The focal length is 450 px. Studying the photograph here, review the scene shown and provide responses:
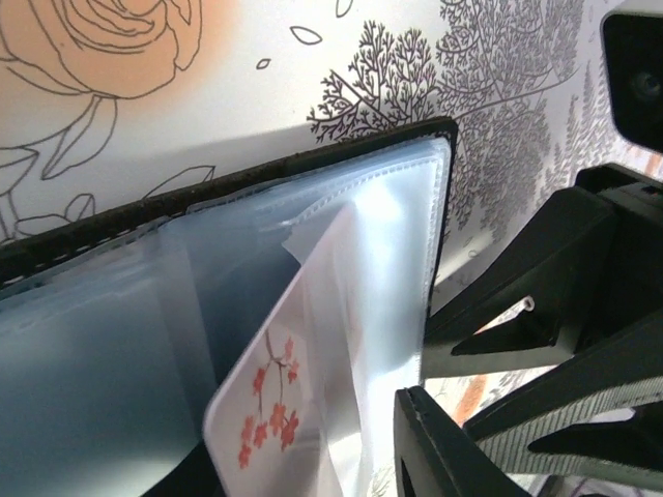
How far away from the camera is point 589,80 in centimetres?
20.5

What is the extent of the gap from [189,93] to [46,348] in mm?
42

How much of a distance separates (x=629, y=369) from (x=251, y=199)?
3.69 inches

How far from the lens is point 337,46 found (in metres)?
0.087

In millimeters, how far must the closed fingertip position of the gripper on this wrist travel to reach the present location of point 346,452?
35

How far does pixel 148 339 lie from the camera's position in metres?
0.074

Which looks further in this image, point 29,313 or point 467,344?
point 467,344

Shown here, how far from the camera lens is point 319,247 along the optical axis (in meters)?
0.089

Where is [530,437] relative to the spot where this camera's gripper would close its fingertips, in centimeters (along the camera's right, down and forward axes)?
(4.7, 1.2, 1.3)

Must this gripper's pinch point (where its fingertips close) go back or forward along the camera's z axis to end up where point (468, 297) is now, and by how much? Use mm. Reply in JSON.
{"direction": "forward", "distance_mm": 39}

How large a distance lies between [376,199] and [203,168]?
0.134 ft

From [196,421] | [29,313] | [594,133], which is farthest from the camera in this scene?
[594,133]

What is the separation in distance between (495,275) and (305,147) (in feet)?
0.250

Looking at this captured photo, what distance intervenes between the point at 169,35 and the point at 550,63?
152mm

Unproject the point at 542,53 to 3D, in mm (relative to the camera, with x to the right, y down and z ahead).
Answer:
(75, -69, 158)

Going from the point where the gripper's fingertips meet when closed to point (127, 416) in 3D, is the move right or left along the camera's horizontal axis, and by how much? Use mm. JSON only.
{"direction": "left", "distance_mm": 35}

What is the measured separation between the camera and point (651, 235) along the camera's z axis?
131 mm

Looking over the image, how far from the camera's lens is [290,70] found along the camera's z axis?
0.081m

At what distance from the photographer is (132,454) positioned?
2.94 inches

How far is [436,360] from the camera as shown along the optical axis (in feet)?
0.453

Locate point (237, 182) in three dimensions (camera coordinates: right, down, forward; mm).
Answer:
(-17, -12, 79)

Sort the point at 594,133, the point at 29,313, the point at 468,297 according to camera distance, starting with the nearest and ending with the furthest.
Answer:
the point at 29,313
the point at 468,297
the point at 594,133

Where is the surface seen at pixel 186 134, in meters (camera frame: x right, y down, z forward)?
(-0.023, -0.018, 0.070)

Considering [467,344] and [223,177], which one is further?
[467,344]

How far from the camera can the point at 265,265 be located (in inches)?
3.47

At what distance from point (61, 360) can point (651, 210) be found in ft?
0.508

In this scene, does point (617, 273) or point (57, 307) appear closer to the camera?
point (57, 307)
